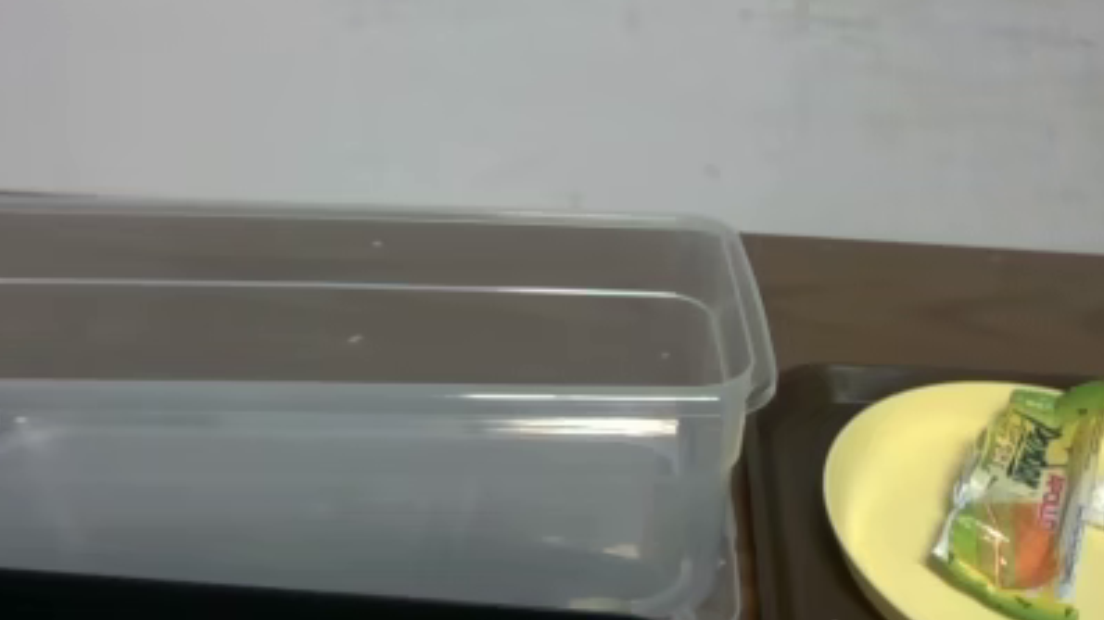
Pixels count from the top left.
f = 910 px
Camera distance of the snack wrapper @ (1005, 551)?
34.4cm.

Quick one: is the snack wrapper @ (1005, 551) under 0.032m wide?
No.

